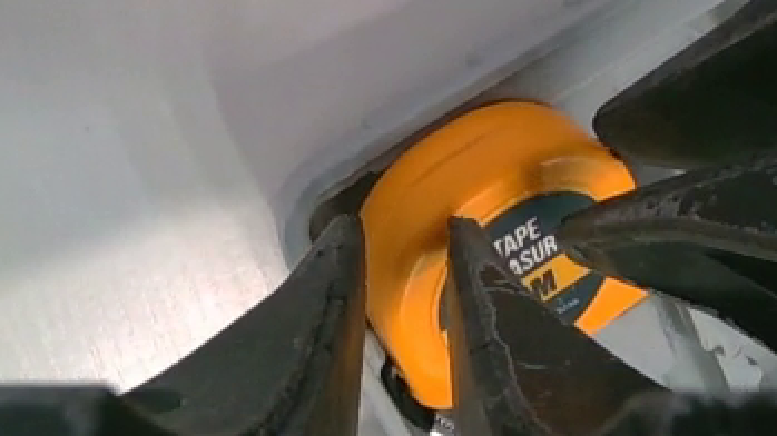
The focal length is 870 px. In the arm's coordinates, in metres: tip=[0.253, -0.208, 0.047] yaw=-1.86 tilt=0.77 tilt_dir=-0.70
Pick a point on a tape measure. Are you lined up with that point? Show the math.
Tape measure: at (510, 165)
Going straight down, the gripper lands at: (395, 236)
Gap right in the image ≈ 0.021 m
Gap up in the image ≈ 0.011 m
Image right, in the arm's axes = (cos(yaw), sin(yaw)) = (cos(-1.86), sin(-1.86)) = (-0.285, -0.958)
Image up, in the arm's axes = (-sin(yaw), cos(yaw)) = (0.958, -0.285)
Move = gap right × image right + gap up × image up = 0.021 × (-0.285, -0.958) + 0.011 × (0.958, -0.285) = (0.005, -0.023) m
New position = tip + move = (0.253, -0.208) + (0.005, -0.023) = (0.258, -0.231) m
Distance to move = √(0.005² + (-0.023)²) = 0.024 m
Lined up (within 0.02 m)? 0.024 ≥ 0.02, so no
